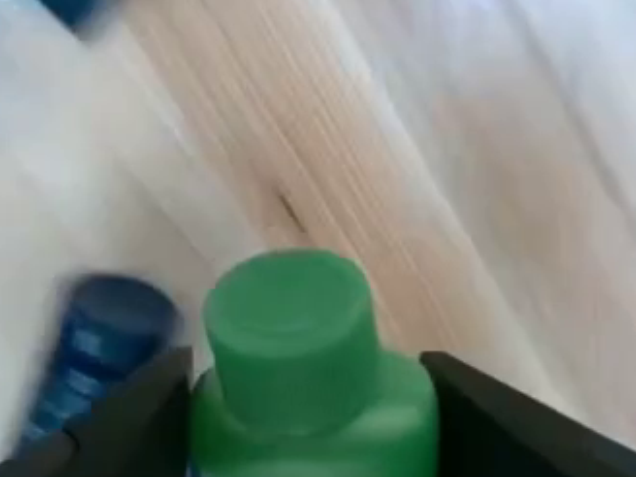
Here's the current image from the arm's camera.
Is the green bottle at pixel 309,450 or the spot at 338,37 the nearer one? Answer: The green bottle at pixel 309,450.
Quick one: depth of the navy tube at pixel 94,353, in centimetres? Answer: 13.9 centimetres.
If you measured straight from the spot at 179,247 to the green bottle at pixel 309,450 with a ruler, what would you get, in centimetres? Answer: 9.1 centimetres.
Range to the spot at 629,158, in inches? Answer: 6.0 inches.
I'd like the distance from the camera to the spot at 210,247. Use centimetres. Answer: 15.9 centimetres.
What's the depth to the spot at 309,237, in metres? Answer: 0.158 metres.
